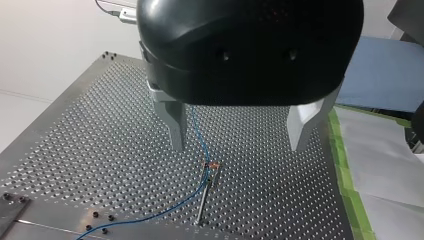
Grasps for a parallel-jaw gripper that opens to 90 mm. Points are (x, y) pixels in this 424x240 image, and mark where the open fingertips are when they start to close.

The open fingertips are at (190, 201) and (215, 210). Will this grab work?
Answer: Yes

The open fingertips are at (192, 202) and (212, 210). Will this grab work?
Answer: Yes

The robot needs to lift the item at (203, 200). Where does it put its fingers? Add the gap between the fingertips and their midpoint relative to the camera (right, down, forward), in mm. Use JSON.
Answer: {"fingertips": [[194, 205], [209, 209]], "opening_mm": 30, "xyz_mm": [-27, 156, 609]}

